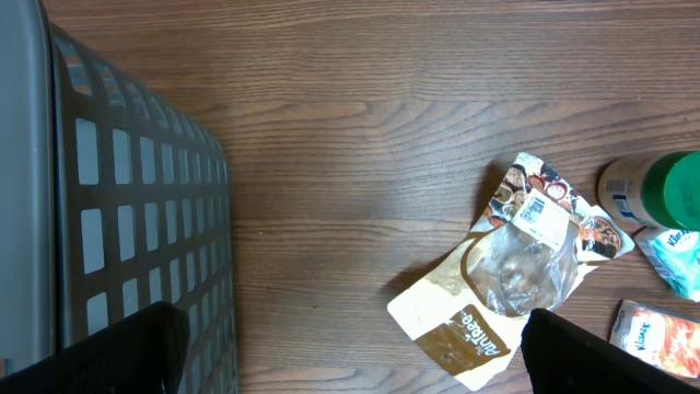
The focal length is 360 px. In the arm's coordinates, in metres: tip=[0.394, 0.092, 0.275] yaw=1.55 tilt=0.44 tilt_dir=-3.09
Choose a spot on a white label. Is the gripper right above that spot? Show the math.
White label: pixel (540, 219)
Where the gripper would land: (359, 226)
Gap right in the picture ≈ 0.165 m
Gap up in the picture ≈ 0.013 m
Picture right, in the arm's axes = (cos(yaw), sin(yaw)) = (cos(1.55), sin(1.55)) = (0.021, 1.000)
Picture up, in the arm's axes = (-sin(yaw), cos(yaw)) = (-1.000, 0.021)
Move = gap right × picture right + gap up × picture up = 0.165 × (0.021, 1.000) + 0.013 × (-1.000, 0.021) = (-0.010, 0.165) m
Goal = tip + move = (0.394, 0.092) + (-0.010, 0.165) = (0.384, 0.257) m
Length of the move = √((-0.010)² + 0.165²) = 0.165 m
Lined up (within 0.02 m)? 0.165 ≥ 0.02, so no
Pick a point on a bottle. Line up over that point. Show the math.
Bottle: pixel (650, 182)
Where the gripper would land: (359, 226)
Gap right in the picture ≈ 0.242 m
Gap up in the picture ≈ 0.047 m
Picture right, in the arm's axes = (cos(yaw), sin(yaw)) = (cos(1.55), sin(1.55)) = (0.021, 1.000)
Picture up, in the arm's axes = (-sin(yaw), cos(yaw)) = (-1.000, 0.021)
Move = gap right × picture right + gap up × picture up = 0.242 × (0.021, 1.000) + 0.047 × (-1.000, 0.021) = (-0.042, 0.243) m
Goal = tip + move = (0.394, 0.092) + (-0.042, 0.243) = (0.352, 0.335) m
Length of the move = √((-0.042)² + 0.243²) = 0.247 m
Lined up before the move (within 0.02 m)? 0.247 ≥ 0.02, so no
